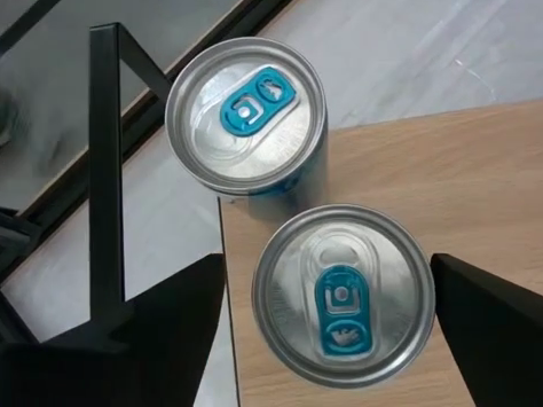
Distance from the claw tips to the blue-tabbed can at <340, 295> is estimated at 12 mm.
